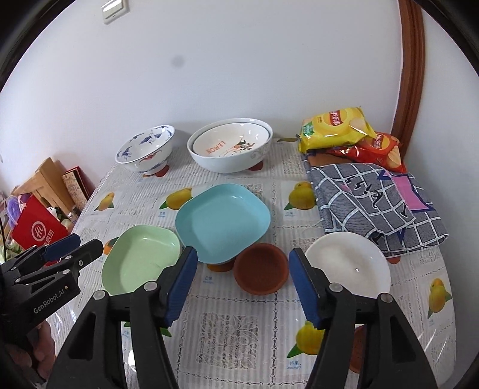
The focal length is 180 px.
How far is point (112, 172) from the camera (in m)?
0.500
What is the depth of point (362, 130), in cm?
30.5
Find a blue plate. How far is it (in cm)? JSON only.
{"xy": [223, 221], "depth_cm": 31.5}
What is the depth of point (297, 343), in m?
0.178
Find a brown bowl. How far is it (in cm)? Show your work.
Position in the image: (261, 268)
Endpoints: (241, 289), (281, 249)
Span in pixels = sqrt((281 - 241)**2 + (289 - 249)**2) = 57 px
Physical span ~ 7.3 cm
Distance = focal length * physical span / span in pixels = 180 * 7.3 / 57 = 23.1 cm
